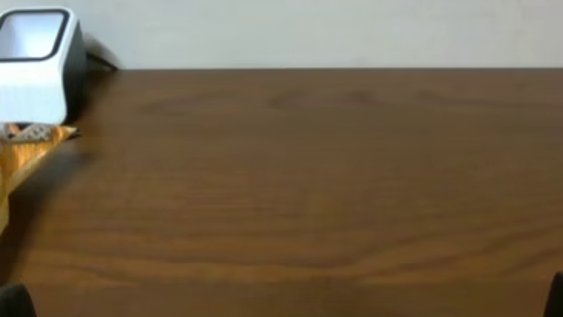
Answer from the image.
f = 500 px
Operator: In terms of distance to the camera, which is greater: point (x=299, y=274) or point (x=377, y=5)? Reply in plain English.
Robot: Point (x=377, y=5) is the farther one.
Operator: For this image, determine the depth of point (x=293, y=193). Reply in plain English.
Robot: Looks like 39.5 cm.
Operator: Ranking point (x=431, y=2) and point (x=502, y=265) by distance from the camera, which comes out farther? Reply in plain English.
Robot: Looks like point (x=431, y=2).
